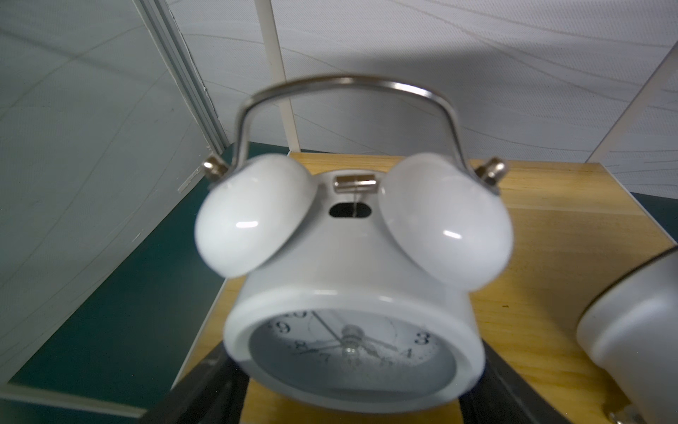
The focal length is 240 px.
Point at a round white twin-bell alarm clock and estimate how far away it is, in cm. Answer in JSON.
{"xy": [363, 252], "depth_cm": 6.1}
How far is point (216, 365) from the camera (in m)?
0.066
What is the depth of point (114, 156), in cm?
37.4
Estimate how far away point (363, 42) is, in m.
0.369
